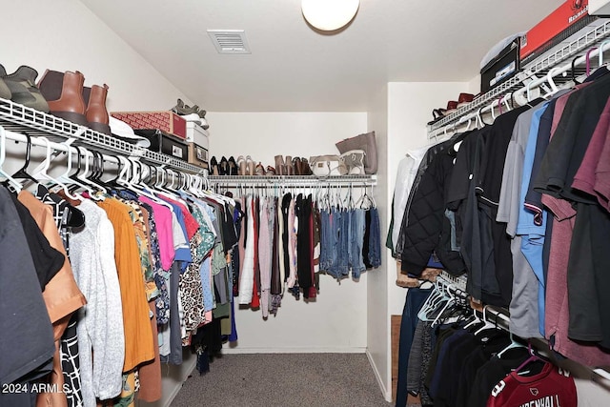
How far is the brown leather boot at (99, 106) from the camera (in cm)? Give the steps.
Endpoints: (96, 84), (99, 132)
Physical span ≈ 18.7 cm
Apparent span = √((99 − 96)² + (132 − 84)²) = 48 px
Focal length ≈ 300 px
Distance from the camera = focal length × physical span ÷ apparent span = 300 × 18.7 ÷ 48 = 116.9 cm
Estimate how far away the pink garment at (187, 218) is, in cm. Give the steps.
Endpoints: (160, 193), (192, 238)
Physical span ≈ 26.6 cm
Apparent span = √((192 − 160)² + (238 − 193)²) = 55 px
Distance from the camera = focal length × physical span ÷ apparent span = 300 × 26.6 ÷ 55 = 145.1 cm
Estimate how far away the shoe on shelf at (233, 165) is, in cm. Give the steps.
Endpoints: (232, 156), (234, 175)
Physical span ≈ 18.4 cm
Apparent span = √((234 − 232)² + (175 − 156)²) = 19 px
Distance from the camera = focal length × physical span ÷ apparent span = 300 × 18.4 ÷ 19 = 290.5 cm
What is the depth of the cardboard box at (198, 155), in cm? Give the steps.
Endpoints: (188, 142), (207, 168)
Physical span ≈ 23.3 cm
Apparent span = √((207 − 188)² + (168 − 142)²) = 32 px
Distance from the camera = focal length × physical span ÷ apparent span = 300 × 23.3 ÷ 32 = 218.4 cm
